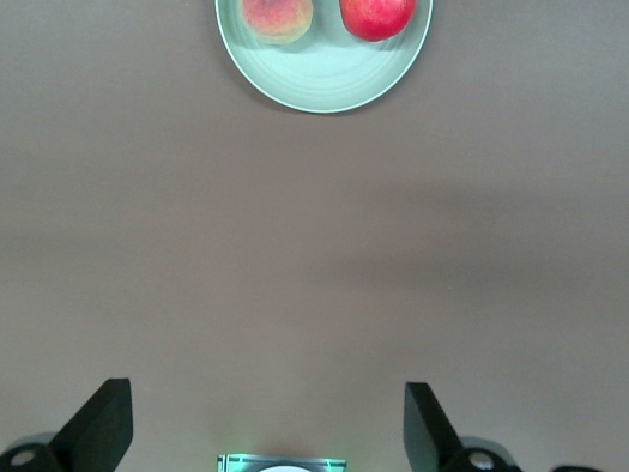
I want the one farther from the camera, the surface at (303,16) or the surface at (342,280).

The surface at (342,280).

So how far away from us is the surface at (47,319) in this picture? A rough figure will do. Spell it out.

Sixty-one centimetres.

Depth estimate for the surface at (427,162), please. A rough figure will do. Spell it out.

Fifty-six centimetres.

Estimate how far from the lens the surface at (294,416) is. A rough figure will do. Spell it out.

Sixty-eight centimetres.

Roughly how far is the surface at (201,16) from the surface at (342,280) in the actual scene? A rough figure will do. Spell it out.

Thirty-six centimetres.

